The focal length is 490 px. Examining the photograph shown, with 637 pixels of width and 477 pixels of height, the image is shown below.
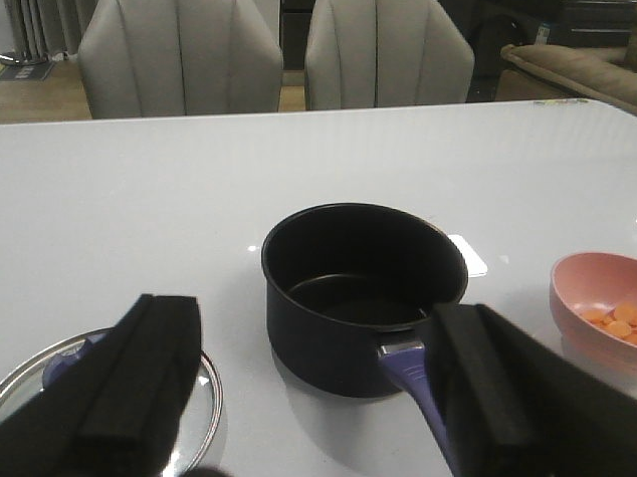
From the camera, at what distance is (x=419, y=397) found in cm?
28.8

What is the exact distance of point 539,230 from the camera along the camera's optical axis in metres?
0.621

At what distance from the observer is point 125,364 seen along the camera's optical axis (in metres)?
0.084

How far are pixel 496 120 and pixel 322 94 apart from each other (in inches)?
19.35

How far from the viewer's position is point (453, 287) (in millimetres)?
401

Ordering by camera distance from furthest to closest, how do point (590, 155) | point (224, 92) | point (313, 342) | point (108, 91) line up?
point (224, 92) → point (108, 91) → point (590, 155) → point (313, 342)

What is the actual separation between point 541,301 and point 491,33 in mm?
1919

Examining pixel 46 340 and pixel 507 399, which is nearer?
pixel 507 399

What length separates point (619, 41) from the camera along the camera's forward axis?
1.844 metres

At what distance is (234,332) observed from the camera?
17.71 inches

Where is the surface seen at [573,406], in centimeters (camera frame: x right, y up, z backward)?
(3.6, -2.4, -7.2)

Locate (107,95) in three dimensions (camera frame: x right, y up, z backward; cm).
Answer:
(-49.9, 33.7, -115.8)

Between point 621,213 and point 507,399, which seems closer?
point 507,399

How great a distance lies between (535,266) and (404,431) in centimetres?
27.2

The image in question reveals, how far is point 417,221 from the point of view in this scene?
1.482ft

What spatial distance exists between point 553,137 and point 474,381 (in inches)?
35.95

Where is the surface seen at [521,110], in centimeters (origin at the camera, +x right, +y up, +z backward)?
(41.1, 25.8, -99.1)

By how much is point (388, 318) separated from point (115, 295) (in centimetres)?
26.4

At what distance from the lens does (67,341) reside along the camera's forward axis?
0.419 meters

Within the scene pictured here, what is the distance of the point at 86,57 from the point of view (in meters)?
1.102

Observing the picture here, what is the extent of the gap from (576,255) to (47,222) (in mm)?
577

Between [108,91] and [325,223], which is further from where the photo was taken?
[108,91]

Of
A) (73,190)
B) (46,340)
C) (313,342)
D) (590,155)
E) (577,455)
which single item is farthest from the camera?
(590,155)
